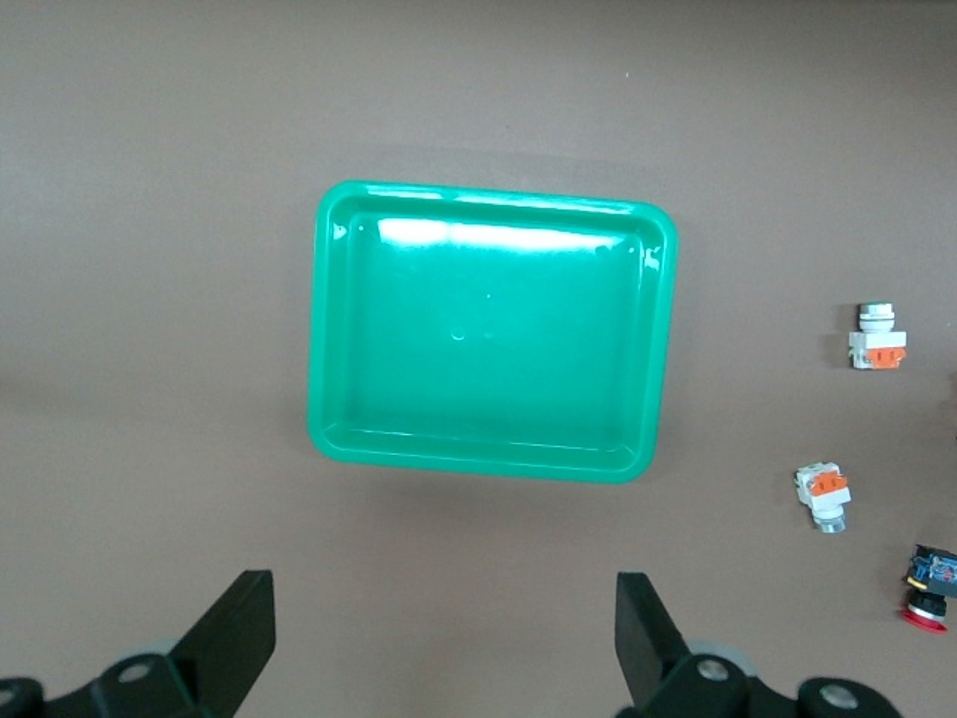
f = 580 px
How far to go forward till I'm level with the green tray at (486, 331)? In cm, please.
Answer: Approx. 41.1 cm.
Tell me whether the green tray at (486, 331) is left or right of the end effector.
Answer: Right.
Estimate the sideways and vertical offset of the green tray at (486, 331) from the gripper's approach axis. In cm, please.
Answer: 1.3 cm right, then 6.0 cm up.
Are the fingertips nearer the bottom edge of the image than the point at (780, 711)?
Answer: No.
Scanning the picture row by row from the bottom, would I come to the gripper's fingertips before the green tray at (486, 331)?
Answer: Yes.
